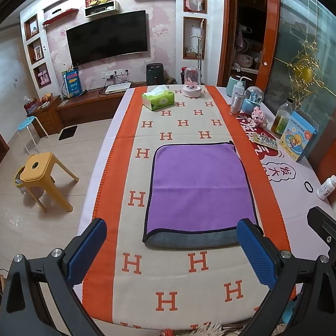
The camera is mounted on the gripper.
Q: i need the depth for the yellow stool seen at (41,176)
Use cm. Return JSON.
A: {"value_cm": 88.1}
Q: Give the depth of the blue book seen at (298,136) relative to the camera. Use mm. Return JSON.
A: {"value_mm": 460}
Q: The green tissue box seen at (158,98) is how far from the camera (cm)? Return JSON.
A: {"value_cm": 69.5}
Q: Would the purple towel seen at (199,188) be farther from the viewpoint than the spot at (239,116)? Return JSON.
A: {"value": false}
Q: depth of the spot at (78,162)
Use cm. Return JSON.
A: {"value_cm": 154.9}
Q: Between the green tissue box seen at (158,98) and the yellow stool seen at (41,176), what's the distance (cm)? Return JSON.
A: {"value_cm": 96.6}
